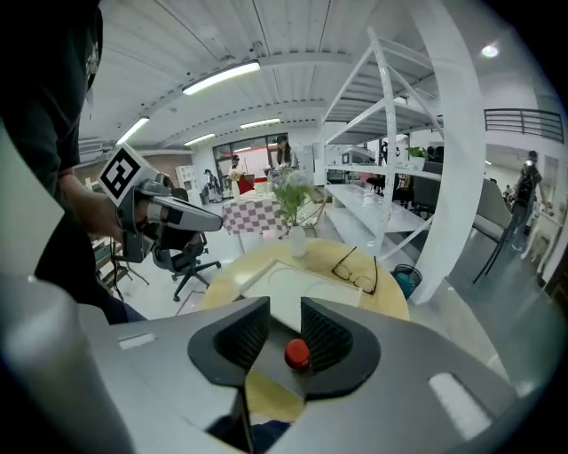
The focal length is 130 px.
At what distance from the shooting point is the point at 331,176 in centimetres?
505.5

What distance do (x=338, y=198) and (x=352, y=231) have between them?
505mm

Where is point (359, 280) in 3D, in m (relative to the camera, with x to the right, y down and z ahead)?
(0.228, 0.151, 0.357)

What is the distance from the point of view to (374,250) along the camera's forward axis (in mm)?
881

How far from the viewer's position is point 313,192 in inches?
183.83

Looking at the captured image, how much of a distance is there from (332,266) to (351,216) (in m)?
2.04

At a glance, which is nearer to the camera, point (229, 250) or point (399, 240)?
point (399, 240)

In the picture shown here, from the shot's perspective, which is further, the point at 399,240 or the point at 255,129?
the point at 255,129

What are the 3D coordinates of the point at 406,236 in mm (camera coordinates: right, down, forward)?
(1388, 66, 1196)

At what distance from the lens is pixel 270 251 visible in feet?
1.83

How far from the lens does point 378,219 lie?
100.5 centimetres

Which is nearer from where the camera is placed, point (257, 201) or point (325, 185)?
point (257, 201)

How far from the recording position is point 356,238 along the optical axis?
5.187 ft

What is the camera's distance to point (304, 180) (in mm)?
398

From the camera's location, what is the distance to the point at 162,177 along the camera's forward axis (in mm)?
170

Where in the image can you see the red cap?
(296, 354)

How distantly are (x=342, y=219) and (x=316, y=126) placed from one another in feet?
13.87

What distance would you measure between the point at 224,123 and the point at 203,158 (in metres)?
2.17
